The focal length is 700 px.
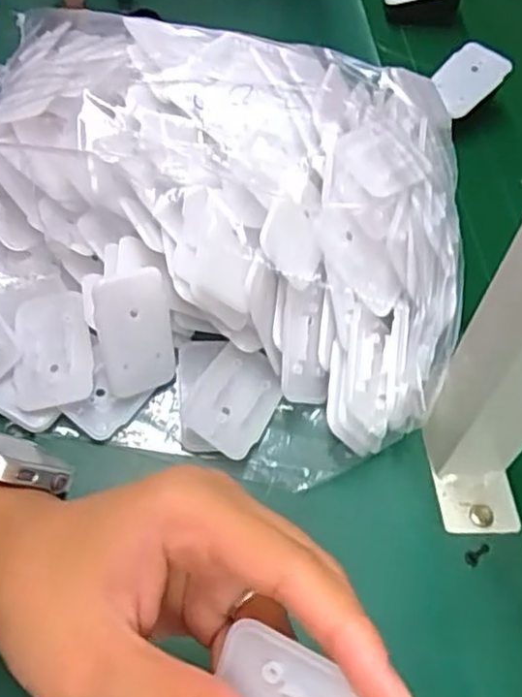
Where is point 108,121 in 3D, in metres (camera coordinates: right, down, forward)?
(-0.087, -0.130, 0.386)

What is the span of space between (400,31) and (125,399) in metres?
0.451

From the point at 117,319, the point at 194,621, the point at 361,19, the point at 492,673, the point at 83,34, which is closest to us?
the point at 194,621

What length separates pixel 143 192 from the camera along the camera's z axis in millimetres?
392

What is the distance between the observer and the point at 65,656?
209 millimetres

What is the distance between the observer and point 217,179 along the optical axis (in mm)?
383

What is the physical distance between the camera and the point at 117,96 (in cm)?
39.4

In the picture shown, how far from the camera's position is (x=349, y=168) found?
1.219 feet

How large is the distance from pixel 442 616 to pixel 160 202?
0.846ft

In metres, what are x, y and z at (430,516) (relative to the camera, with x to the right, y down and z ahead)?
(0.087, 0.085, 0.372)

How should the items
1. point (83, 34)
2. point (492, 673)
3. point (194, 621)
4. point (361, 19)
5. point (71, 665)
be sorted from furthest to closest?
point (361, 19), point (83, 34), point (492, 673), point (194, 621), point (71, 665)

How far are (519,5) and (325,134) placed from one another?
1.049 m

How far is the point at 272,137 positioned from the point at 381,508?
0.206 m

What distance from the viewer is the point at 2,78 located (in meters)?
0.488

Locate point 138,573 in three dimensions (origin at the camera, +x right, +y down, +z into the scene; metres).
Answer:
(-0.038, 0.068, 0.216)

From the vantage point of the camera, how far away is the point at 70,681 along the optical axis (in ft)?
0.681

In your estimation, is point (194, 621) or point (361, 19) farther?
point (361, 19)

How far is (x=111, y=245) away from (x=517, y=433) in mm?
242

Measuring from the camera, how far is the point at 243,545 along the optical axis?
0.696 ft

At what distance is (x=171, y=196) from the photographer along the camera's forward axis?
0.388 meters

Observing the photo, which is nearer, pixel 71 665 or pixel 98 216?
pixel 71 665

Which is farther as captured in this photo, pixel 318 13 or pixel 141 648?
pixel 318 13

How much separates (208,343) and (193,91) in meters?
0.147
